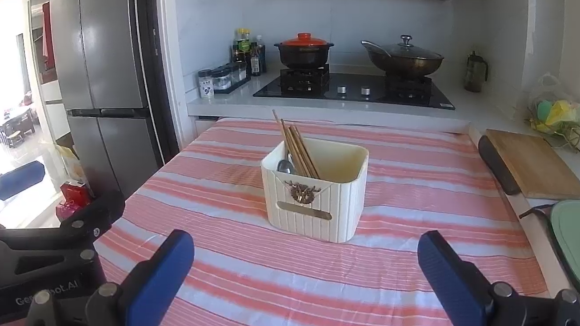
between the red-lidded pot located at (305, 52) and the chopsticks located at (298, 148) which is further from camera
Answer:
The red-lidded pot
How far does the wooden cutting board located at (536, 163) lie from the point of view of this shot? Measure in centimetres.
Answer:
47.9 cm
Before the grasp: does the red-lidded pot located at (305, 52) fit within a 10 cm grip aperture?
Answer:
Nope
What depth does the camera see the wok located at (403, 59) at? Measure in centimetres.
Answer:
89.7 cm
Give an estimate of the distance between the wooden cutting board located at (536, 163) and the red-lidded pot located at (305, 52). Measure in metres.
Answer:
0.889 m
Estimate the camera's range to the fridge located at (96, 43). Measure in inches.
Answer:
34.8 in
